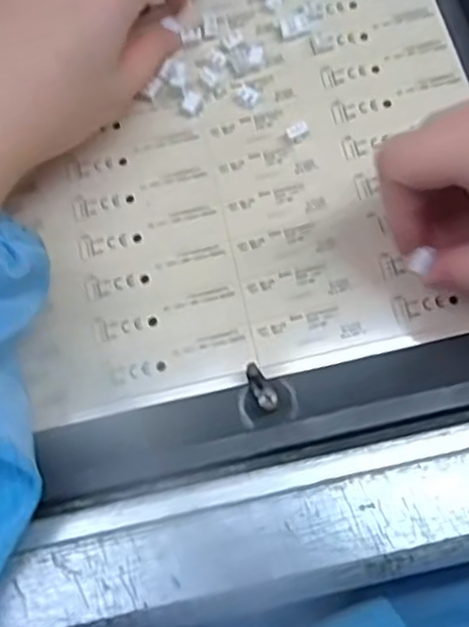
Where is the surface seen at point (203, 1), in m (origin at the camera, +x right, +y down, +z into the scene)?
(-0.016, -0.163, 0.355)

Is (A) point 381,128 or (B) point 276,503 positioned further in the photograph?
(A) point 381,128

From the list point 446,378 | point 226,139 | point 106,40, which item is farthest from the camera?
point 226,139

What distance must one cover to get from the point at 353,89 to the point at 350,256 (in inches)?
3.39

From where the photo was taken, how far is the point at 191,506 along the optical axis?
0.944 feet

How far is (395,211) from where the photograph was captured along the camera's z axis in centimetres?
26.8

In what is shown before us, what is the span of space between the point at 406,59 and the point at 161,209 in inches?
5.62

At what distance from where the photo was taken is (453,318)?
1.016 ft

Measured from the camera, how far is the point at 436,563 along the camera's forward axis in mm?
277

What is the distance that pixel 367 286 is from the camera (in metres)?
0.315

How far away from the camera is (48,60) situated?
0.857 feet

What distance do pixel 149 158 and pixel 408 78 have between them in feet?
0.435

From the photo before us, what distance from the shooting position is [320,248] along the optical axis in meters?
0.320

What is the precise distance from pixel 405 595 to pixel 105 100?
364mm

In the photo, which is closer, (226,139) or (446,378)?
(446,378)

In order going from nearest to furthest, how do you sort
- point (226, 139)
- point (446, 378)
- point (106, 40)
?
point (106, 40) < point (446, 378) < point (226, 139)

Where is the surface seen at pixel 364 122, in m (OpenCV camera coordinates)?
(0.063, -0.092, 0.334)

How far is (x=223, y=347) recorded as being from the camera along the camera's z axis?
0.310 meters

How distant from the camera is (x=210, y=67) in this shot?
1.119 feet

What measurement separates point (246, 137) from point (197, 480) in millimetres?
158

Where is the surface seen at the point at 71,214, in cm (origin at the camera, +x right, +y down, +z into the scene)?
(-7.6, -4.7, 32.7)

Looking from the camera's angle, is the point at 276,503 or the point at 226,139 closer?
the point at 276,503

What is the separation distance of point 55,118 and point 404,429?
0.189 meters
